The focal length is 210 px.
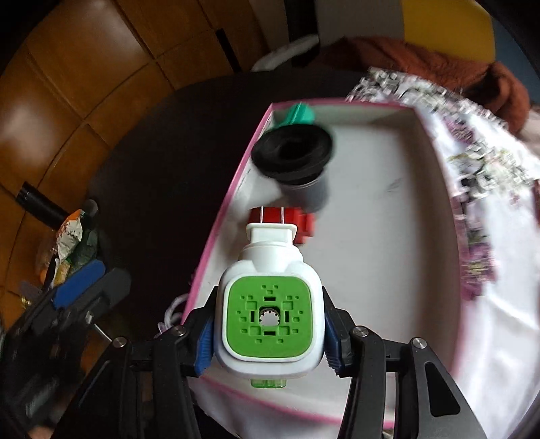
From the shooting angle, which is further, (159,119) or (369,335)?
(159,119)

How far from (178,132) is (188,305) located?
359mm

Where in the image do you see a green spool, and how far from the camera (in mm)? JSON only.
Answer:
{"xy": [298, 114], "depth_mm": 194}

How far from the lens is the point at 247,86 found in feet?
1.190

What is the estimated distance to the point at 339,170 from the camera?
7.37 inches

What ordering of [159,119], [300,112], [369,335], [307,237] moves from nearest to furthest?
[369,335], [307,237], [300,112], [159,119]

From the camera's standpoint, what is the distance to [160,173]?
300 mm

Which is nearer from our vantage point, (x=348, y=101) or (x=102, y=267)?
(x=102, y=267)

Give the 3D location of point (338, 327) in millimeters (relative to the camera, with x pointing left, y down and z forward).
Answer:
(-29, 38, 77)

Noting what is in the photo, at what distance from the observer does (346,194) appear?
0.568 feet

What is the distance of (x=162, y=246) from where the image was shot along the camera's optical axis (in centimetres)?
22.1

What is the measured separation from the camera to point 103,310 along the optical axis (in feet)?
0.271

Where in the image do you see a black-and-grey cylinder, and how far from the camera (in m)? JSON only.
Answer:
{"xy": [296, 165], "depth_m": 0.120}

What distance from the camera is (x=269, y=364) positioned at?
7.1cm

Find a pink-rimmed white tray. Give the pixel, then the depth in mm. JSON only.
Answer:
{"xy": [387, 216], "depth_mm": 152}

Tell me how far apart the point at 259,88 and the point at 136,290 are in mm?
408

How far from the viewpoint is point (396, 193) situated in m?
0.158

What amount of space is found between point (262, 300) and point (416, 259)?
126 millimetres

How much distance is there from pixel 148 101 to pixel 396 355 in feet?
3.265

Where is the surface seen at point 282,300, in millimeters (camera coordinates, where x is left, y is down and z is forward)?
(-6, 26, 82)
